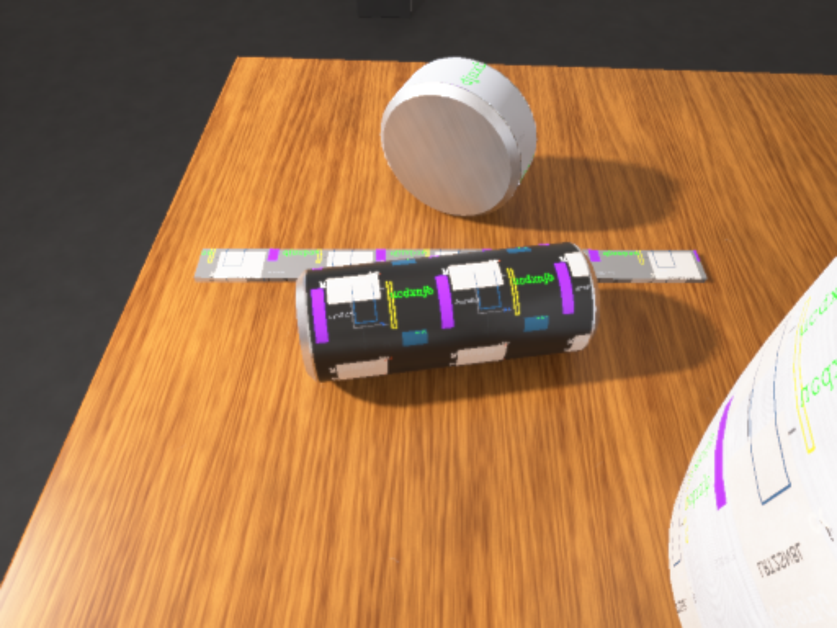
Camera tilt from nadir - 37°
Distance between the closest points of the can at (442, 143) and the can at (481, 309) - 44 mm
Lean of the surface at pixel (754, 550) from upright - 4°
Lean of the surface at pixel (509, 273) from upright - 84°
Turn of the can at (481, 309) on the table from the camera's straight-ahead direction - 81°
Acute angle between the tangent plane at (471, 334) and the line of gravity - 27°
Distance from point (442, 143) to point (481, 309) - 110 mm
